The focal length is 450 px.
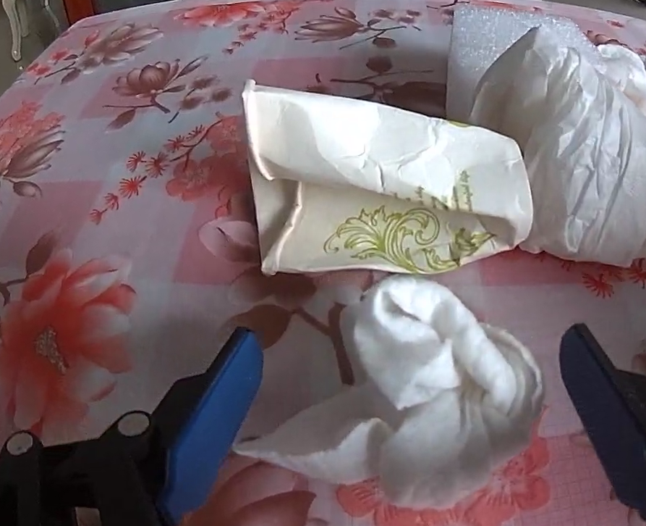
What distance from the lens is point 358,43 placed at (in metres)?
0.265

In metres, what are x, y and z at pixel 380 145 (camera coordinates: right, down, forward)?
(0.016, -0.034, 0.127)

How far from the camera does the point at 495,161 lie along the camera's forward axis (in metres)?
0.126

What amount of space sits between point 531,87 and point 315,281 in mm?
98

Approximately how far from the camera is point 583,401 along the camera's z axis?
0.293 feet

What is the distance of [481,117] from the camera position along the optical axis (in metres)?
0.139

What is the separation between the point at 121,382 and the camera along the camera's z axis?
0.139 m

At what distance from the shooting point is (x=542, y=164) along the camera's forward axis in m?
0.122

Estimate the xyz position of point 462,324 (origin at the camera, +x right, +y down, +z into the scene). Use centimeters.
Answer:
(2.9, 1.3, 8.9)

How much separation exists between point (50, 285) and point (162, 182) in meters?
0.071

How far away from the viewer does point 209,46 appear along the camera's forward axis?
0.281 m

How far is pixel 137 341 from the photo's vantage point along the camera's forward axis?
0.148 meters

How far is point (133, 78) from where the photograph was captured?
0.864 feet

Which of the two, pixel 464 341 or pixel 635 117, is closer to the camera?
pixel 464 341

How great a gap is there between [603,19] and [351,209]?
0.343m

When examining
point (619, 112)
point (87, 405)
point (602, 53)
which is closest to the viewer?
point (619, 112)

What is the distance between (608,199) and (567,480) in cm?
8.9

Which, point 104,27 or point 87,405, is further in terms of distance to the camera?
point 104,27

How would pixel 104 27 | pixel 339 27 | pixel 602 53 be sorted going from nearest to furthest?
pixel 602 53 → pixel 339 27 → pixel 104 27

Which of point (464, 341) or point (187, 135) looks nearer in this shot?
point (464, 341)

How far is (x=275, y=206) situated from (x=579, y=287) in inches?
4.66

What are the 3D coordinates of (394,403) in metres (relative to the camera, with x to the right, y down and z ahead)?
(0.014, 0.029, 0.089)

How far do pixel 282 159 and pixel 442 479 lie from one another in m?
0.098
